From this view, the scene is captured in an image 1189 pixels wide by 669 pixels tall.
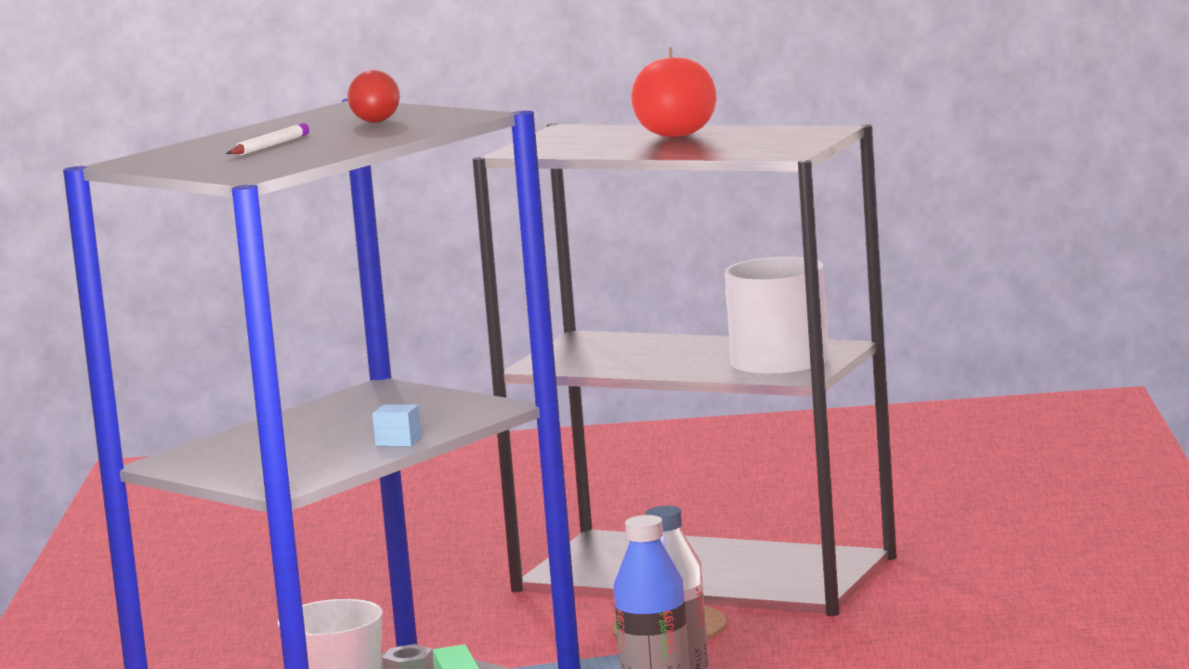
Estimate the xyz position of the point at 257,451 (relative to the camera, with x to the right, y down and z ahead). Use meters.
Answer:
(-0.272, 0.094, 2.473)

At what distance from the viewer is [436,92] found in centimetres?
527.8

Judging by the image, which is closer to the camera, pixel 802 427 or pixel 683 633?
pixel 683 633

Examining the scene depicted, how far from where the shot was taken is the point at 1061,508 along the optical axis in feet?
9.806

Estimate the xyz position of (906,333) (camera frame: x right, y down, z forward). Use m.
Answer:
(0.572, -0.003, 5.610)

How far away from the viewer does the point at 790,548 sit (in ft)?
9.537

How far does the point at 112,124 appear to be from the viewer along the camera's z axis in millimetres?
5143

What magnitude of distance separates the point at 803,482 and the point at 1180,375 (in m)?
2.788

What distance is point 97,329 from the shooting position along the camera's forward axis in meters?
2.418

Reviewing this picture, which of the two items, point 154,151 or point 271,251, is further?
point 271,251

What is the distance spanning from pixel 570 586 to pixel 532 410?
0.159 m

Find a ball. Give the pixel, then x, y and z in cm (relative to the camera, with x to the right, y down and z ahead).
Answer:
[373,96], at (-17.8, -19.2, 246.6)

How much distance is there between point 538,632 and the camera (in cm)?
276.0

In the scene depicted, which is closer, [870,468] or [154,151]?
[154,151]

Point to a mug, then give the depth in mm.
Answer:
(771, 315), 2738 mm

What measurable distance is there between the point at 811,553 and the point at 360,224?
568mm

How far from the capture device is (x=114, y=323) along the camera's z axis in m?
5.217

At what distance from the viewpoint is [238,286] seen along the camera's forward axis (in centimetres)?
526.0

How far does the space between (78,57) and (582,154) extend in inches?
99.02
